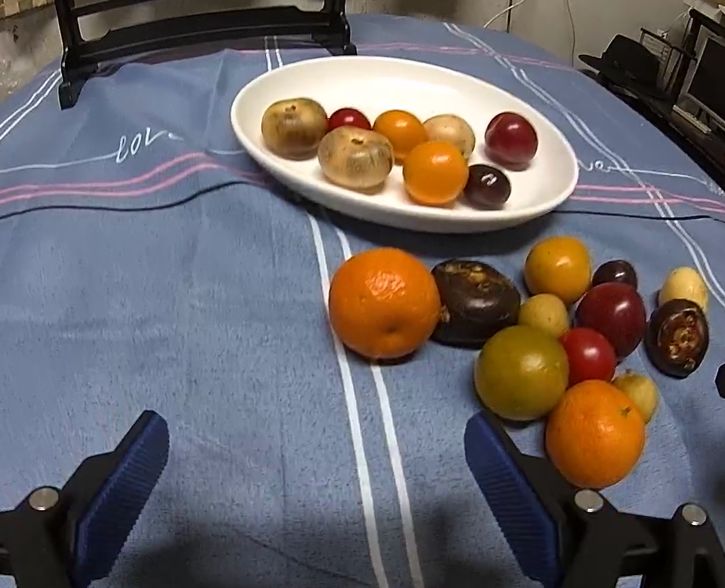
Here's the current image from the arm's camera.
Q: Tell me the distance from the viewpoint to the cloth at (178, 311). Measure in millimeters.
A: About 180 mm.
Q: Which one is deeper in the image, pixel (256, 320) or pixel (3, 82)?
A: Pixel (3, 82).
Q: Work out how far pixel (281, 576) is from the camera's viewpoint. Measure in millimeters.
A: About 113 mm.
